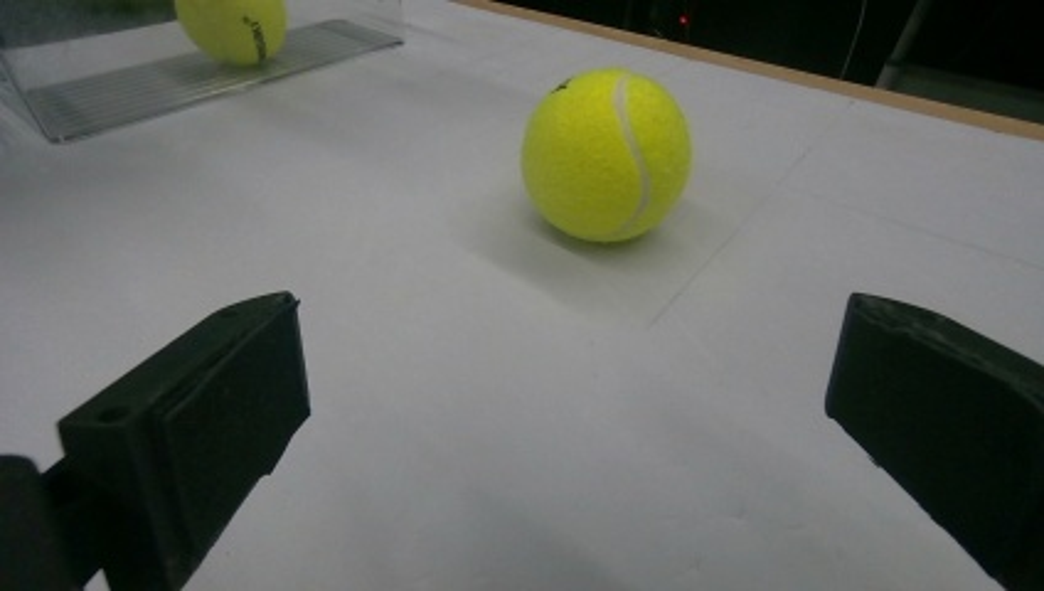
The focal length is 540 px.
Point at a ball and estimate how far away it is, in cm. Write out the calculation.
Position in the image: (606, 153)
Edge pixels: (568, 231), (645, 77)
Size in the image = √((645 - 568)² + (231 - 77)²) = 172 px
Actual size ≈ 6.1 cm
Depth = focal length · actual size / size in the image = 540 · 6.1 / 172 = 19.2 cm
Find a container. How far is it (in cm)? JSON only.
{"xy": [183, 75], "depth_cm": 32.9}
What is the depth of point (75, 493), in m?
0.054
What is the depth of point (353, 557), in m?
0.127
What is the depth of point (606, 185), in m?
0.186
